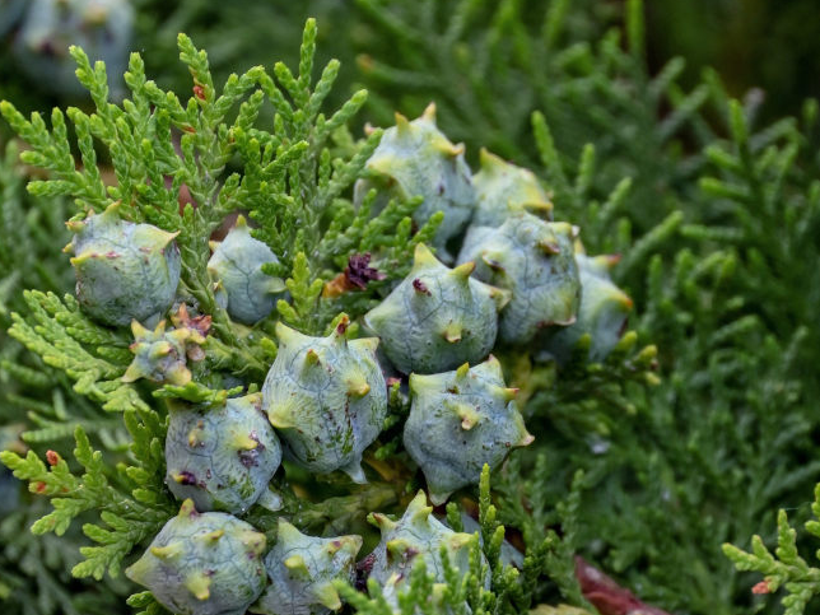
Relative to the camera, the spot at 720,613 sits at a depth of 0.29 m.
The estimated distance from the cone with pointed scale near 326,399 to the spot at 450,466 is 0.02 m.
In this image, the depth of the cone with pointed scale near 326,399 is roughly 0.23 m.
The estimated depth of the spot at 450,466 from the camera is 0.25 m.
